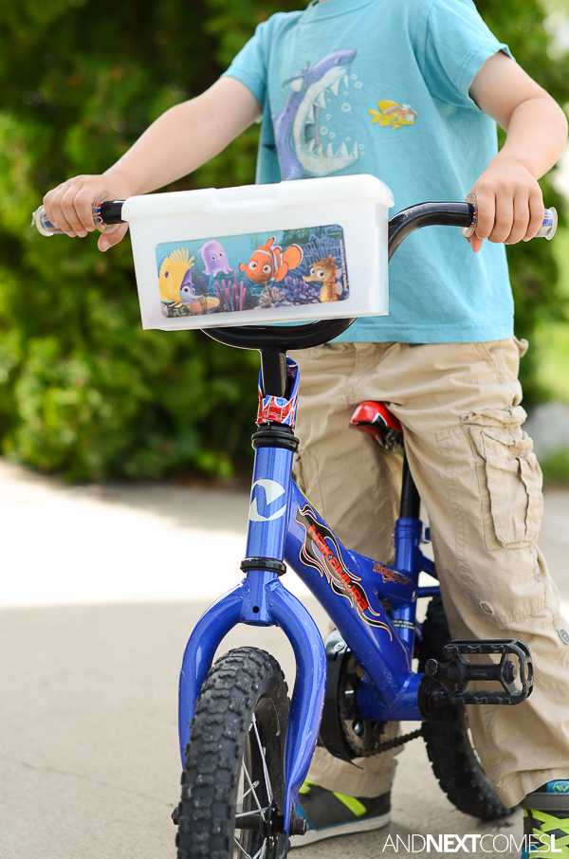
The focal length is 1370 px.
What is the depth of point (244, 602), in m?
1.24
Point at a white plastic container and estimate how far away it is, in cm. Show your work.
Location: (261, 252)
Edges: (136, 262), (386, 243)
Span in the image = sqrt((386 - 136)^2 + (262 - 243)^2) = 251 px
Physical span ≈ 21.6 cm
Distance = focal length * physical span / span in the image = 1370 * 21.6 / 251 = 117.9 cm
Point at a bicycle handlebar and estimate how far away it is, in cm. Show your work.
Location: (320, 326)
Edges: (43, 231), (551, 235)
Span in the image = sqrt((551 - 43)^2 + (235 - 231)^2) = 508 px
Physical span ≈ 46.4 cm
Distance = focal length * physical span / span in the image = 1370 * 46.4 / 508 = 125.1 cm
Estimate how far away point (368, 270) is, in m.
1.16
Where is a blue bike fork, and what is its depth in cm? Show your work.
Location: (265, 612)
Edges: (262, 447), (287, 831)
Span in the image = sqrt((287 - 262)^2 + (831 - 447)^2) = 385 px
Physical span ≈ 35.1 cm
Distance = focal length * physical span / span in the image = 1370 * 35.1 / 385 = 124.9 cm
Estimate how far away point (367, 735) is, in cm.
151.9
